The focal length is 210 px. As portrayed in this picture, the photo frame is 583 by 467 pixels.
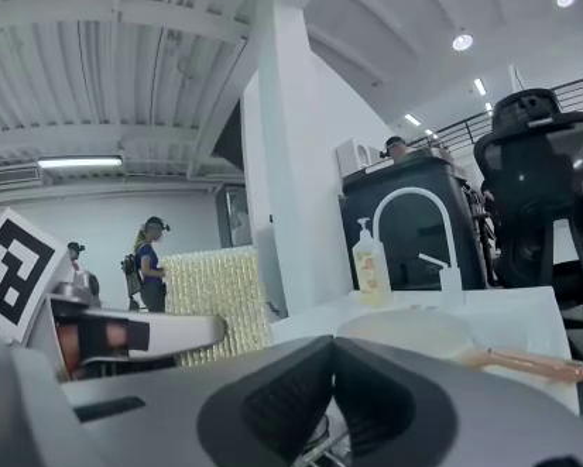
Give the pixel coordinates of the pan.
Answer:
[414, 329]

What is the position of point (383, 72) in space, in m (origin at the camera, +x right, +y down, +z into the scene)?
(2.131, -4.152, 4.326)

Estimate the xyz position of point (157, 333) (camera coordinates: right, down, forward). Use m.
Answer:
(-0.099, 0.070, 0.140)

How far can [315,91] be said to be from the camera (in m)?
0.991

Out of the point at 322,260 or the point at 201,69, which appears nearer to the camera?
the point at 322,260

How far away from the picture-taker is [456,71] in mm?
3213

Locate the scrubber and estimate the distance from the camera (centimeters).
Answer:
(211,287), 19.2 centimeters

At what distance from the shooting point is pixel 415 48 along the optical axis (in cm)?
348.8

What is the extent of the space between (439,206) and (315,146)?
24.89 inches

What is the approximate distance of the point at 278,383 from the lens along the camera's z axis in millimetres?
70

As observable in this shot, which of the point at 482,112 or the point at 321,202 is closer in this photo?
the point at 321,202

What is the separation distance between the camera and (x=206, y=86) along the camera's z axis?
1.985 metres

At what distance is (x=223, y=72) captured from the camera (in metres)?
1.664

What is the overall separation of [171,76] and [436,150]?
7.800 ft

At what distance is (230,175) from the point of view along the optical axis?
3.750 metres

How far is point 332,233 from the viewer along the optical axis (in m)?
0.900

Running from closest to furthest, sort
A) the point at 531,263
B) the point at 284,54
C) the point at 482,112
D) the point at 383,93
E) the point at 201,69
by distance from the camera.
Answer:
1. the point at 531,263
2. the point at 284,54
3. the point at 201,69
4. the point at 482,112
5. the point at 383,93

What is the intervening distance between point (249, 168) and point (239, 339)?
1.685 meters

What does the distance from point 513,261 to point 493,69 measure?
5.488m
